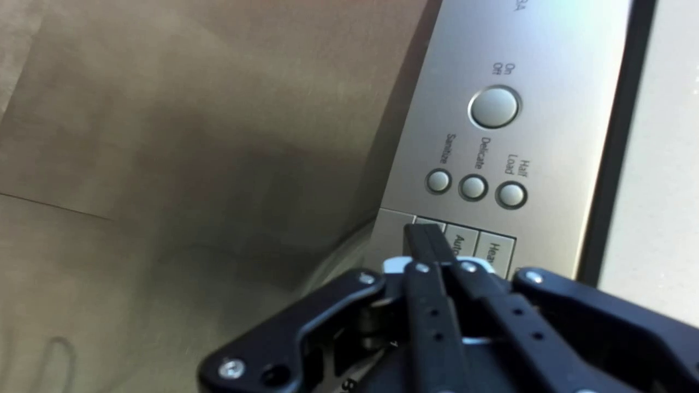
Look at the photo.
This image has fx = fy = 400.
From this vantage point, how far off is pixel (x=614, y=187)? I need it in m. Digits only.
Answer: 0.167
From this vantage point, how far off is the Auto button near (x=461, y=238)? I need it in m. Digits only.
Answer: 0.183
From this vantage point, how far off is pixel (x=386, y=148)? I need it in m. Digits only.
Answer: 0.235
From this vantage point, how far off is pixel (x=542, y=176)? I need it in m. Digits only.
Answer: 0.177
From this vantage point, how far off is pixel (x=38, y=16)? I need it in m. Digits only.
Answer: 0.596
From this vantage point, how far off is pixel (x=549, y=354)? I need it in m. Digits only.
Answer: 0.081
